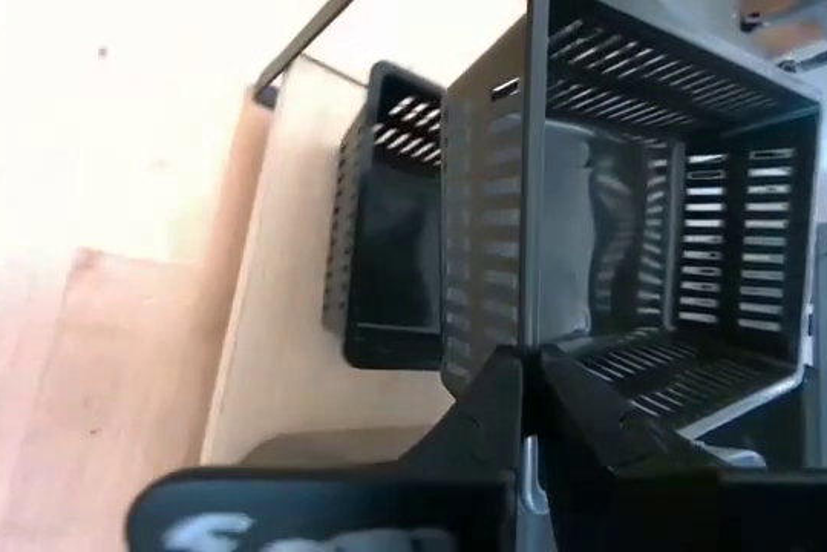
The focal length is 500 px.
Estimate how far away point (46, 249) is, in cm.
18.8
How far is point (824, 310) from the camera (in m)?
2.36
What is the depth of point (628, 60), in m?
0.17
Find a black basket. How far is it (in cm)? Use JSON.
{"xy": [382, 301], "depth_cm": 23.2}
